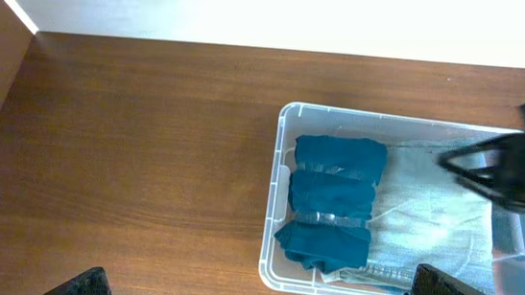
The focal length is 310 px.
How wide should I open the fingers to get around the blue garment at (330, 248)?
6.4cm.
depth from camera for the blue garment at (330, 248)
42.8cm.
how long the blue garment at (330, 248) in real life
12.3cm.
